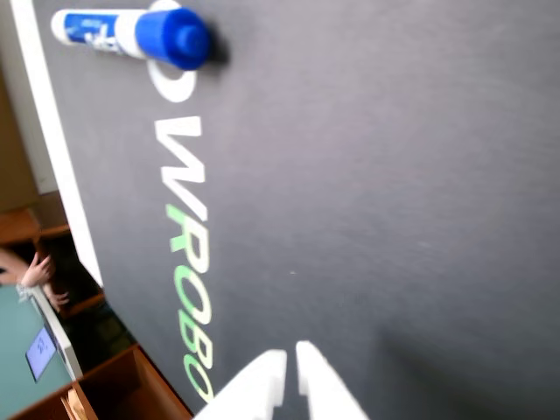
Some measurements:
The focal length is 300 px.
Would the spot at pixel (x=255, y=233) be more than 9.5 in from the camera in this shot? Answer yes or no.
No
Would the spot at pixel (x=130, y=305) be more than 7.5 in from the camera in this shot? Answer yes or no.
Yes
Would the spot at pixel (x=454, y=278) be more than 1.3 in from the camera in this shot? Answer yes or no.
Yes
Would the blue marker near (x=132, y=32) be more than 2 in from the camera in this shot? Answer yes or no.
Yes
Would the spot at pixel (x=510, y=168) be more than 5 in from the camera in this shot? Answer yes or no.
No
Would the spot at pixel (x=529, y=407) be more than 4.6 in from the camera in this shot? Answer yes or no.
No
